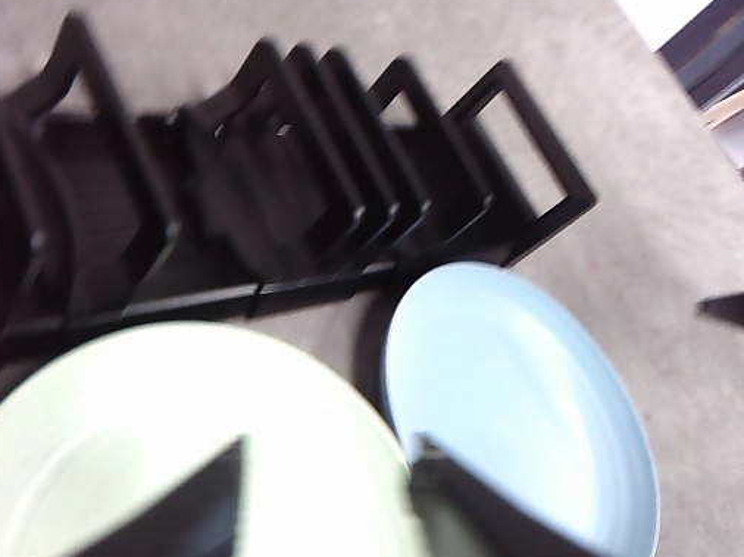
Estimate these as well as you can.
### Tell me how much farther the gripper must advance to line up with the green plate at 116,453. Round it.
11 cm.

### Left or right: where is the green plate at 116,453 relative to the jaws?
Left.

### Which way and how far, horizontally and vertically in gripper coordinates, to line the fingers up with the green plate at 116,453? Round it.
Left by 8 cm; down by 7 cm.

